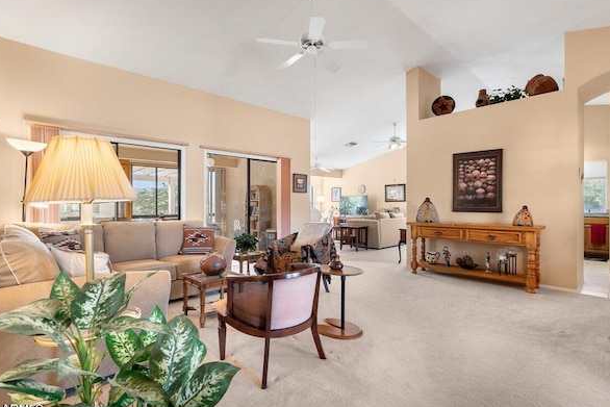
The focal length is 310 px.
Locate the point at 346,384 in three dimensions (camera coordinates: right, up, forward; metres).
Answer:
(0.26, -1.16, 1.98)

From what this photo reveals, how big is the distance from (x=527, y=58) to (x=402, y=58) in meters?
1.85

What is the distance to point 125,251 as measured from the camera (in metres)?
3.77

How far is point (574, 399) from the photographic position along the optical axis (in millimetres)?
1859

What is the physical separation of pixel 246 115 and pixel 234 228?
2.09 metres

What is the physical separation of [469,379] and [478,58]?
192 inches

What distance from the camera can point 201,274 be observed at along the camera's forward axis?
10.2ft

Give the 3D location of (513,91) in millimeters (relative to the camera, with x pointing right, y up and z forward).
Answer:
(3084, 1659, 4646)

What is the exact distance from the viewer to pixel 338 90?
5.73m

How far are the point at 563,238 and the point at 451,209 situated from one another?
4.77ft

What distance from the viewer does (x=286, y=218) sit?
6.43m

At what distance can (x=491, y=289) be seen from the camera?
4167mm

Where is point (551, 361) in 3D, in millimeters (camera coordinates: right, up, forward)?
(1800, -1159, 2282)

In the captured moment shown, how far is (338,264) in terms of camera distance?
272cm

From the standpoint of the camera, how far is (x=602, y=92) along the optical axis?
14.3ft

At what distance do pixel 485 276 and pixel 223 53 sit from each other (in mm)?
4811

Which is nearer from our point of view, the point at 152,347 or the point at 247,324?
the point at 152,347

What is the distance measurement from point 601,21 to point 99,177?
545 centimetres

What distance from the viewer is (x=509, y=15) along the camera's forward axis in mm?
3818

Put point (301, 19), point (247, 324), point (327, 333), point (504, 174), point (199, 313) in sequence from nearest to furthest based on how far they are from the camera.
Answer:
point (247, 324), point (327, 333), point (199, 313), point (301, 19), point (504, 174)

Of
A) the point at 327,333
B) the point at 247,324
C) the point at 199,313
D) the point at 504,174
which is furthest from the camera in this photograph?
the point at 504,174

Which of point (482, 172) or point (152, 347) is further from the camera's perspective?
point (482, 172)

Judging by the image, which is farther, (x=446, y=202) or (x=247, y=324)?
(x=446, y=202)
